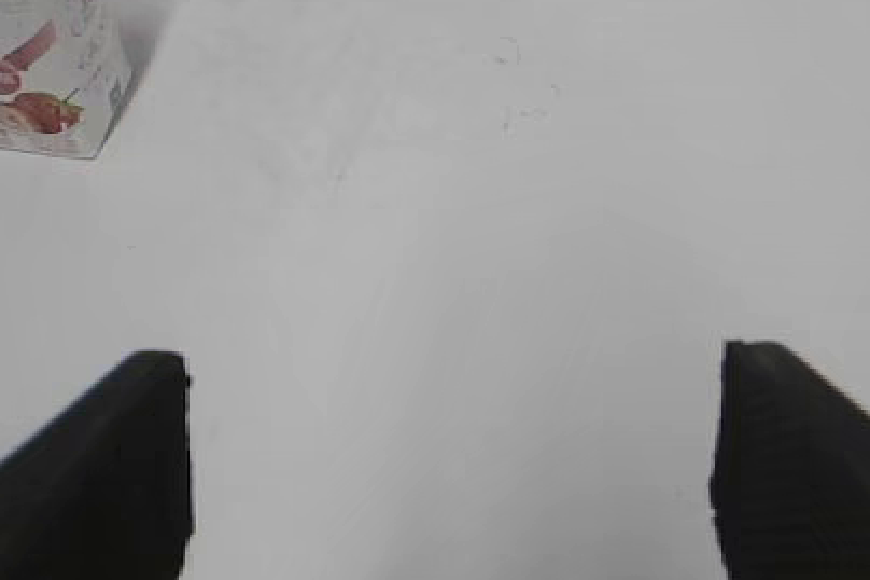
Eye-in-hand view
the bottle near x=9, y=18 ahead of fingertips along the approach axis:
10.7 inches
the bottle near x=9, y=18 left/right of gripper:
Left
